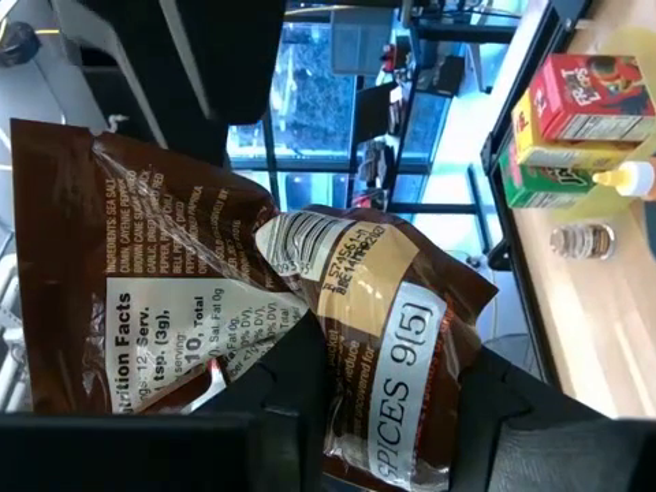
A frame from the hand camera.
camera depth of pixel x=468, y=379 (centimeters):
7
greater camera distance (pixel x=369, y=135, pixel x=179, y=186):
pixel x=369, y=135
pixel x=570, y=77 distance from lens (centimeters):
42
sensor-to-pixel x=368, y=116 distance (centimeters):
247
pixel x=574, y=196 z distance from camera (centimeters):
49
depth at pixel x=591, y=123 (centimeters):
42
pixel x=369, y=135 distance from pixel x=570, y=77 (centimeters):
221
